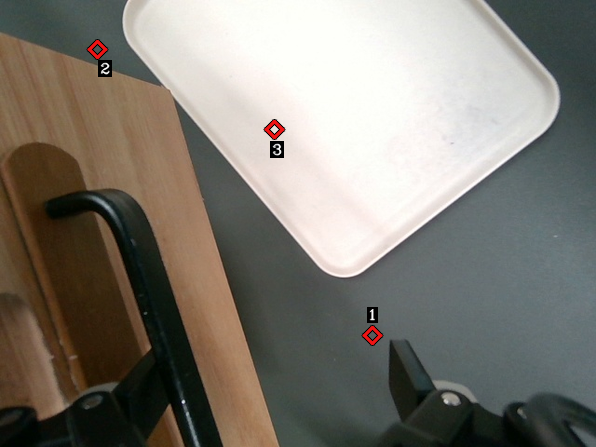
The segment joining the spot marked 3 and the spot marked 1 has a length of 10 inches.
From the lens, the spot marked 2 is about 16 inches away.
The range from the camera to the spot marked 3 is 15 inches.
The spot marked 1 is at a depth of 16 inches.
